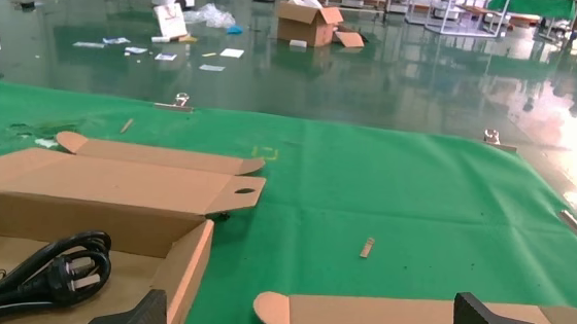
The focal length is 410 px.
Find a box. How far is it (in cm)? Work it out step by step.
Position in the image: (308, 24)
Endpoints: (278, 21), (333, 28)
Span in the image = sqrt((333 - 278)**2 + (28 - 21)**2) = 55 px
Physical span ~ 58.4 cm
Depth = focal length * physical span / span in the image = 410 * 58.4 / 55 = 435.3 cm
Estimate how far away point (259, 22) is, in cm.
493.6
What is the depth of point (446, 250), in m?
0.46
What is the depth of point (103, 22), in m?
4.25
